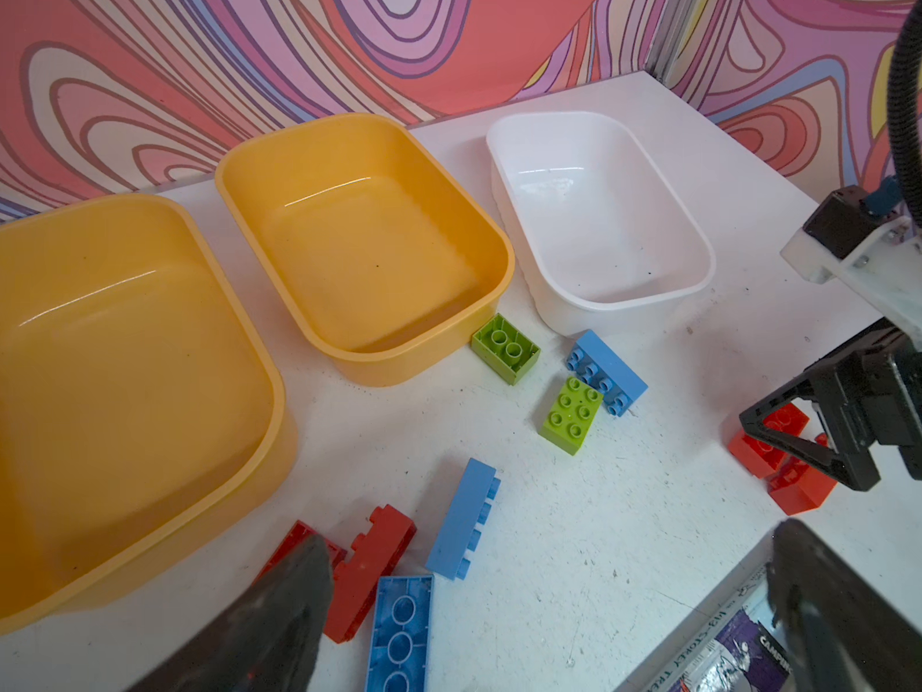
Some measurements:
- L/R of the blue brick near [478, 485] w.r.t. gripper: left
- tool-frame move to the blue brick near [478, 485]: left by 24 millimeters / down by 103 millimeters / forward by 123 millimeters
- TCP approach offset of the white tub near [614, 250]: 349 millimeters
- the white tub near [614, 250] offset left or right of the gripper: right by 106 millimeters
